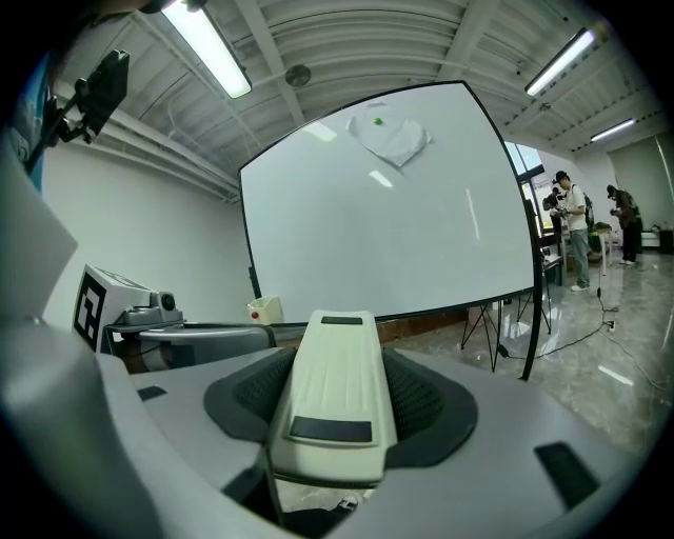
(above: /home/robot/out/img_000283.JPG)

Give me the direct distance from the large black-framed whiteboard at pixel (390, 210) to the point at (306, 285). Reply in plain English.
About 44 centimetres, straight-line.
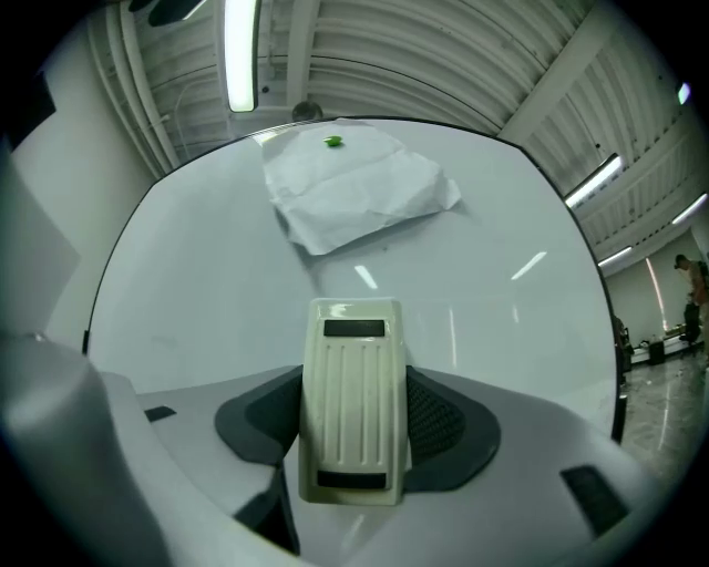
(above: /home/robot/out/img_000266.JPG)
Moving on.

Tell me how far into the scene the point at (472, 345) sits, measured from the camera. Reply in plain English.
It's about 11 centimetres away.
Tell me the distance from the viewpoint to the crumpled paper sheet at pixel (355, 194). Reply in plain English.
That's 16 centimetres.
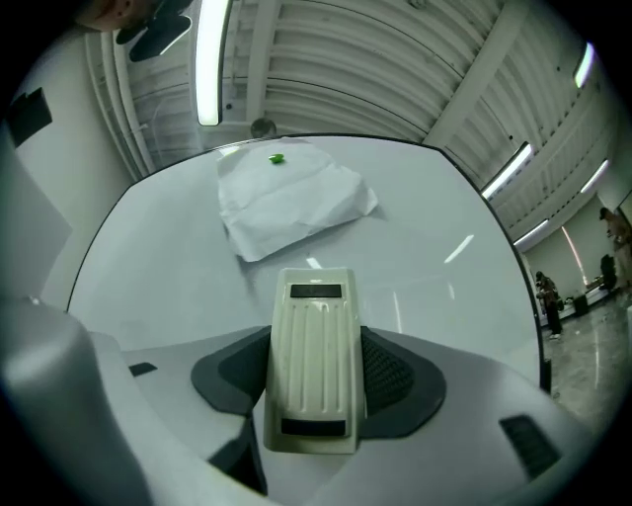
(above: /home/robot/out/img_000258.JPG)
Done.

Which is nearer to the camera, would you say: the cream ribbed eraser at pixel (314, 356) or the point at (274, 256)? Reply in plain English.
Closer: the cream ribbed eraser at pixel (314, 356)
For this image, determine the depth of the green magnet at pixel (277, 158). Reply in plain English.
Roughly 26 centimetres.
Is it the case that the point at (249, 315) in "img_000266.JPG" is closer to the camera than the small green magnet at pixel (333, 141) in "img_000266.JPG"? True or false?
true
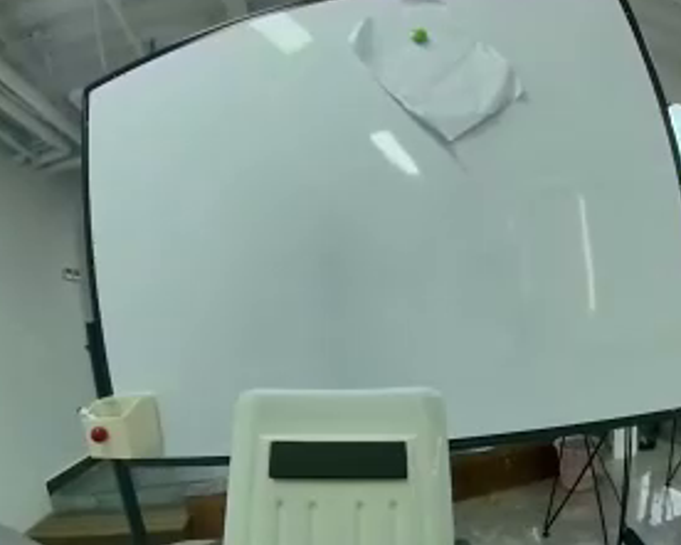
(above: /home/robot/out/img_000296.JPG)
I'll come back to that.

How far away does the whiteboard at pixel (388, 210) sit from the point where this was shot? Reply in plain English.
Approximately 65 centimetres.
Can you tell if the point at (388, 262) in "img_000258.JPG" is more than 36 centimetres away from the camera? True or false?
false
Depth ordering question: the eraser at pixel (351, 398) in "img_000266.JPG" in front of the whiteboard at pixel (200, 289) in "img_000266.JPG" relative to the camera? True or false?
true
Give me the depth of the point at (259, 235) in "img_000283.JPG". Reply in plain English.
I'd say 73 centimetres.
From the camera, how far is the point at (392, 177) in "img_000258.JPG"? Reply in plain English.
Somewhere near 23 centimetres.
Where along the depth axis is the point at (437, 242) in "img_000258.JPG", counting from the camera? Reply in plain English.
16 centimetres or so.
